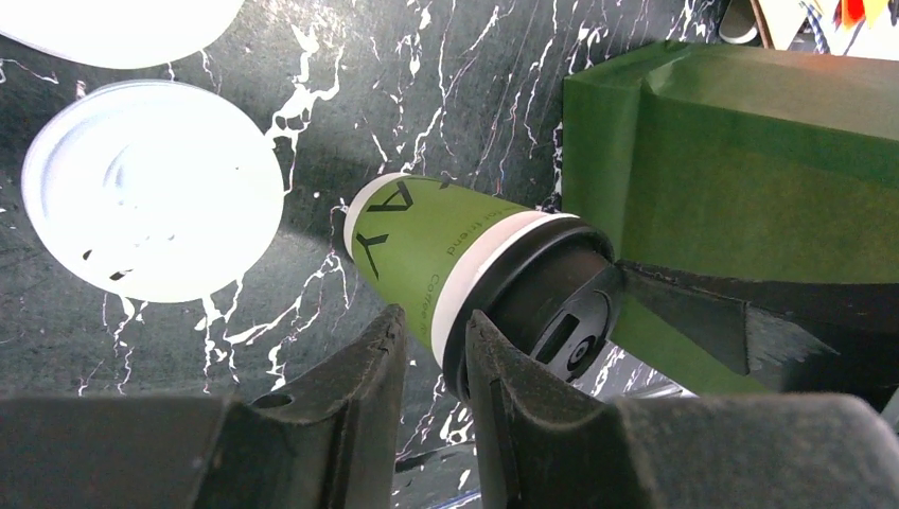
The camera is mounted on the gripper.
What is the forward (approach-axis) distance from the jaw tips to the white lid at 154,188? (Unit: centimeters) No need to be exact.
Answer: 5 centimeters
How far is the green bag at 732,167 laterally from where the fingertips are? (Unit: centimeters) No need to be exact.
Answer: right 15 centimeters
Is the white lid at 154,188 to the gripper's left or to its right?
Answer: left
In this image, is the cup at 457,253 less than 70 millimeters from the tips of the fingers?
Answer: yes
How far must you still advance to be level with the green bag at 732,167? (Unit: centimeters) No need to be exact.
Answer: 10 centimeters
